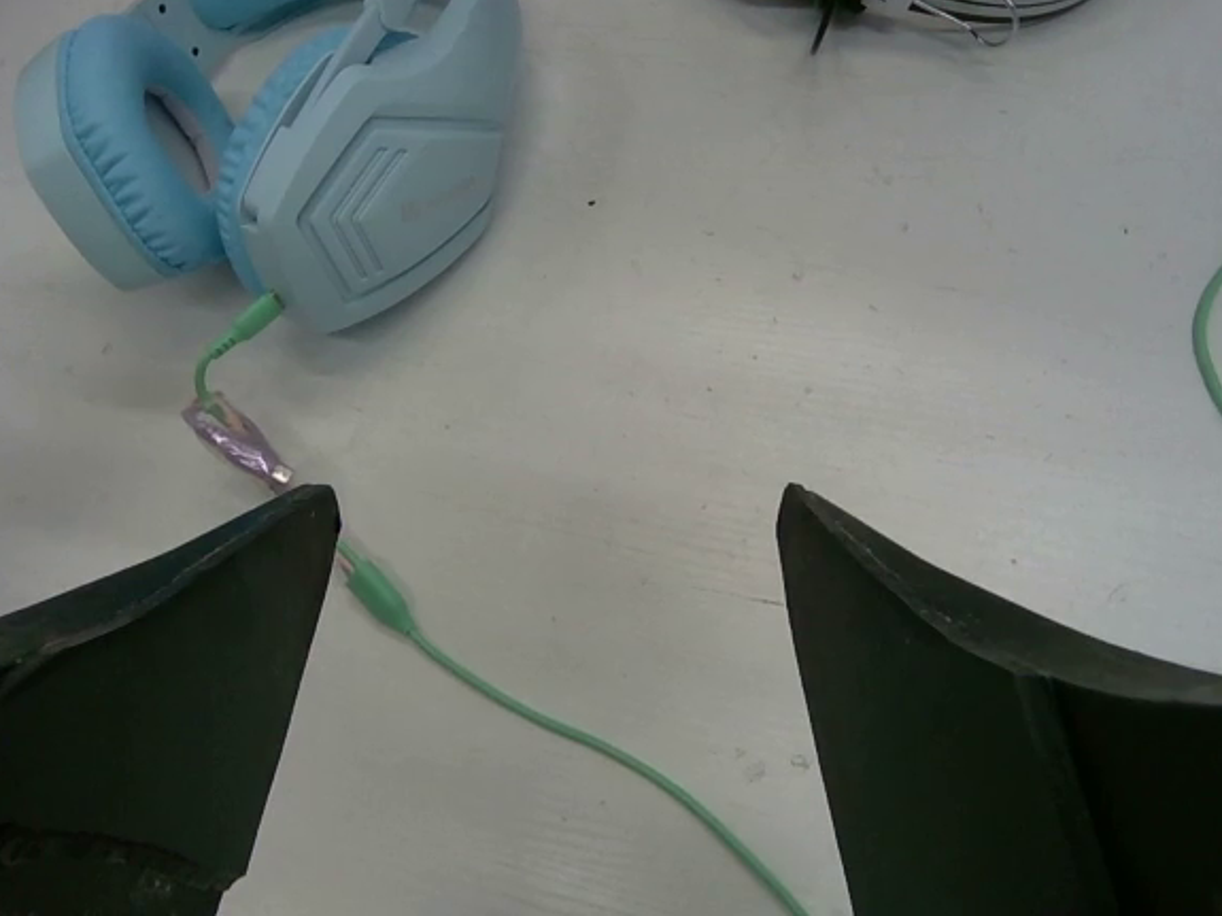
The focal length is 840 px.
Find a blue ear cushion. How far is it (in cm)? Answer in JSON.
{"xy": [117, 60], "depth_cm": 29.1}
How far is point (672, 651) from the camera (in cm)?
29.3
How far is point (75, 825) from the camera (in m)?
0.075
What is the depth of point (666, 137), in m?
0.361
